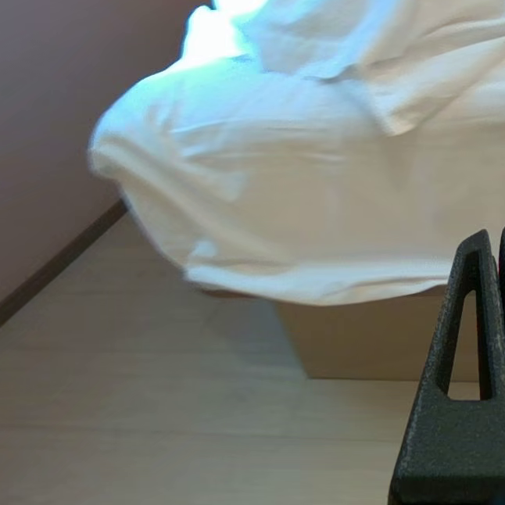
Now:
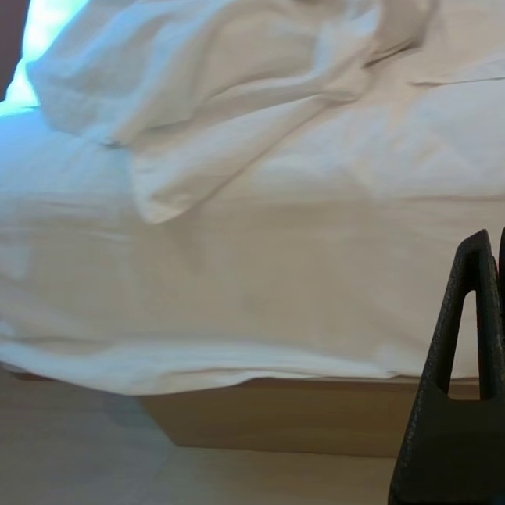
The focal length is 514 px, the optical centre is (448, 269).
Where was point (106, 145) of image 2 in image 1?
[325, 79]
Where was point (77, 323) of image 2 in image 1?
[272, 244]
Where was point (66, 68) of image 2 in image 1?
[288, 15]
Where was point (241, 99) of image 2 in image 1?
[451, 37]
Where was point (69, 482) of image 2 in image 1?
[216, 409]
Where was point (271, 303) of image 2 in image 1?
[462, 216]
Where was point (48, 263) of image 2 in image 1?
[262, 185]
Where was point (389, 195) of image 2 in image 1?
out of view
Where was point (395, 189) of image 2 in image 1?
out of view
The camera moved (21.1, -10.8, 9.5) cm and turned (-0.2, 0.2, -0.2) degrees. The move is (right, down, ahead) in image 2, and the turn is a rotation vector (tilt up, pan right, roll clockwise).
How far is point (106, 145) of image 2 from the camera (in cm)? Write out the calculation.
In image 1: (325, 79)
Lens distortion: small
With the camera's turn undone = (325, 79) rotated by (0.2, -0.2, 0.2) degrees = (324, 76)
Disparity in x = 324 − 106 = 218 px
Pixels from centre = 324 − 448 = -124 px
Depth = (focal length × move right − pixels from centre × move ahead) ÷ disparity = (514 × 21.1 − (-124) × 9.5) ÷ 218 = (10845.4 − (-1178)) ÷ 218 = 12023.4 ÷ 218 = 55.2 cm
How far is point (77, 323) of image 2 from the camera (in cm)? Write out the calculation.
In image 1: (272, 244)
Lens distortion: small
With the camera's turn undone = (272, 244) rotated by (0.2, -0.2, 0.2) degrees = (270, 242)
Disparity in x = 270 − 77 = 193 px
Pixels from centre = 270 − 448 = -178 px
Depth = (focal length × move right − pixels from centre × move ahead) ÷ disparity = (514 × 21.1 − (-178) × 9.5) ÷ 193 = (10845.4 − (-1691)) ÷ 193 = 12536.4 ÷ 193 = 65.0 cm
